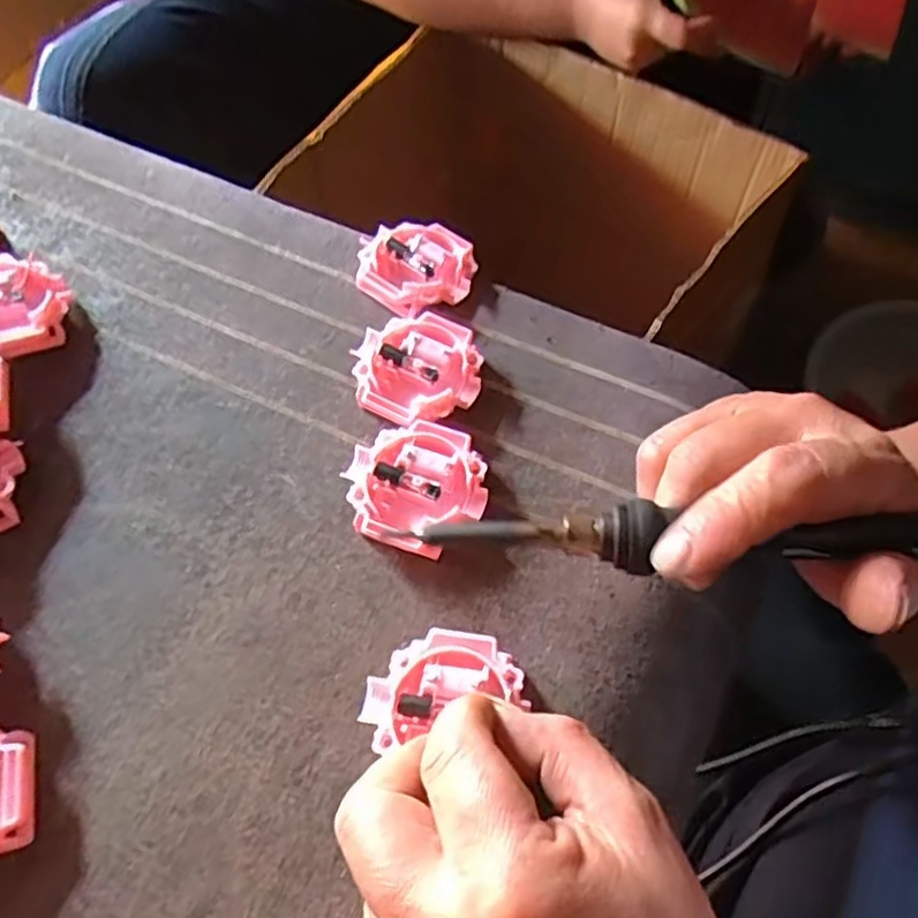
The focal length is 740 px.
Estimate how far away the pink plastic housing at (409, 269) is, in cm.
34.6
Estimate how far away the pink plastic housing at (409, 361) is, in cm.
31.9
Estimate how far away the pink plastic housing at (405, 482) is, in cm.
29.4
